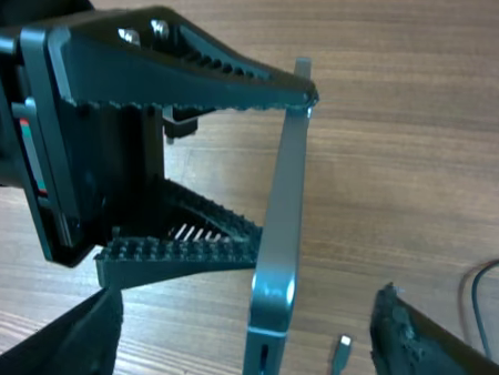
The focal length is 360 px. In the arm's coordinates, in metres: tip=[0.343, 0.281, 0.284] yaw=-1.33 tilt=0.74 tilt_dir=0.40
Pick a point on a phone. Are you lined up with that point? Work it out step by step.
Phone: at (277, 208)
Spot straight below the gripper: (289, 292)
Error right in the image ≈ 0.010 m (measured parallel to the ground, though from here the point appears left of the landing spot)
Error up in the image ≈ 0.021 m
Image right, in the arm's axes = (cos(yaw), sin(yaw)) = (cos(-1.33), sin(-1.33)) = (0.238, -0.971)
Image up, in the arm's axes = (-sin(yaw), cos(yaw)) = (0.971, 0.238)
Move = error right * image right + error up * image up = 0.010 * (0.238, -0.971) + 0.021 * (0.971, 0.238) = (0.023, -0.005) m
Goal = tip + move = (0.343, 0.281) + (0.023, -0.005) = (0.366, 0.276) m
Distance to move = sqrt(0.023^2 + (-0.005)^2) = 0.024 m
Lined up (within 0.02 m)? 0.024 >= 0.02, so no
